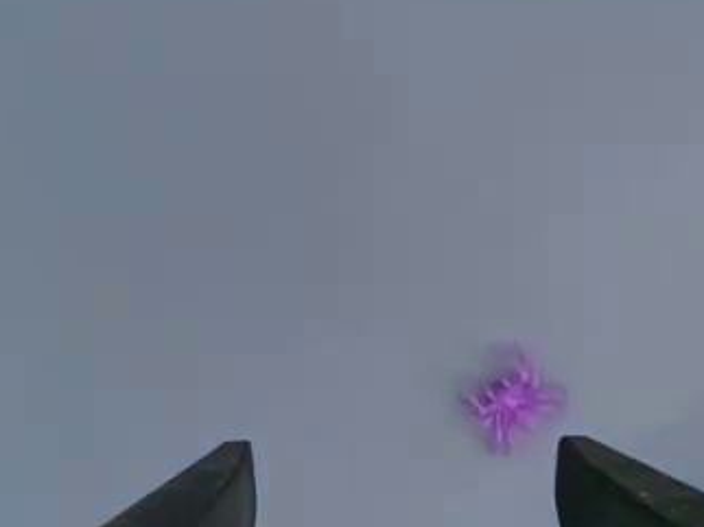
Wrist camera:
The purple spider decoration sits 97 millimeters from the gripper's fingertips.
